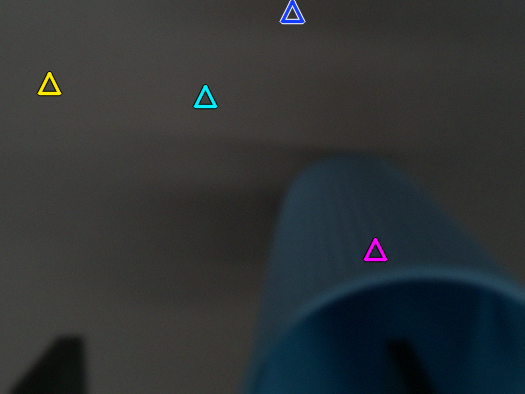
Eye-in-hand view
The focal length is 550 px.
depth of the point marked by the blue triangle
About 19.7 centimetres.
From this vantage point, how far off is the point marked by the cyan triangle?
About 21.1 centimetres.
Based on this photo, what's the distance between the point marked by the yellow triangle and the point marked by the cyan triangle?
About 6.0 centimetres.
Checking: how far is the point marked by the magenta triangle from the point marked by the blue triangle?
About 10.4 centimetres.
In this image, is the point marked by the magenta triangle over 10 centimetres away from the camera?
Yes.
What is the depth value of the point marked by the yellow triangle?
About 20.9 centimetres.
